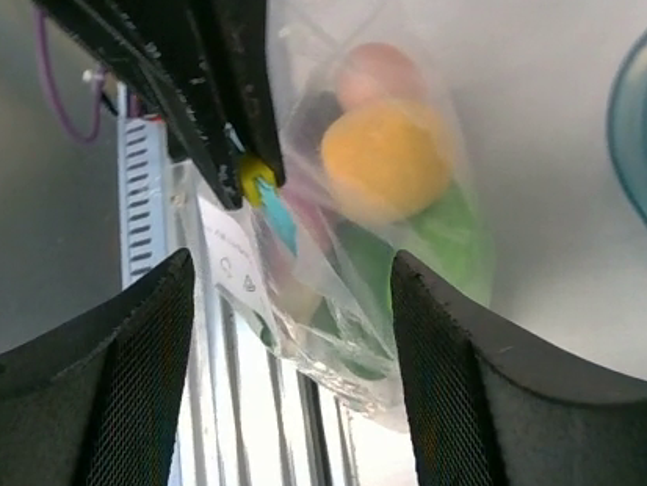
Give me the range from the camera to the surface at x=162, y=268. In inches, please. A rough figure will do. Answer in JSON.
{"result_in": 5}

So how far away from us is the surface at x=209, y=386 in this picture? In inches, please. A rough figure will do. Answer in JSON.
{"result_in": 17}

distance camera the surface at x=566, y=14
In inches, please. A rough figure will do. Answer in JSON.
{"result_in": 16}

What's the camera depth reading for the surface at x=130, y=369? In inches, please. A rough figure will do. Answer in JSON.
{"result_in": 4}

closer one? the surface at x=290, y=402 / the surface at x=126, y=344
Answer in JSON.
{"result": "surface at x=126, y=344"}

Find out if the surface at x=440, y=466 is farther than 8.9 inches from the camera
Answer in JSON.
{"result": false}

